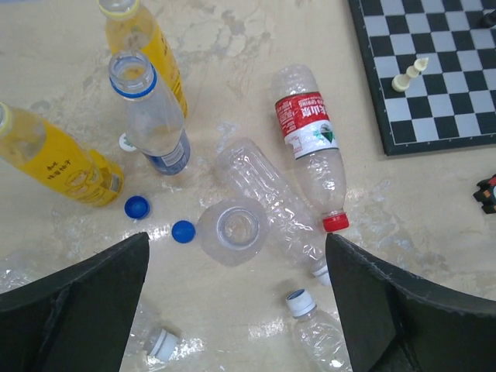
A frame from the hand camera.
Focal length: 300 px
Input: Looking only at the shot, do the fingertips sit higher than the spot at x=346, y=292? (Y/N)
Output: Y
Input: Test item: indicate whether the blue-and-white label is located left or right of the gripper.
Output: left
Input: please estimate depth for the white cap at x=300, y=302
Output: 354 millimetres
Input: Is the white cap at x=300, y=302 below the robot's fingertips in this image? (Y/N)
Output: Y
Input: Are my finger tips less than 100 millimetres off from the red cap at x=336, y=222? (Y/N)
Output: N
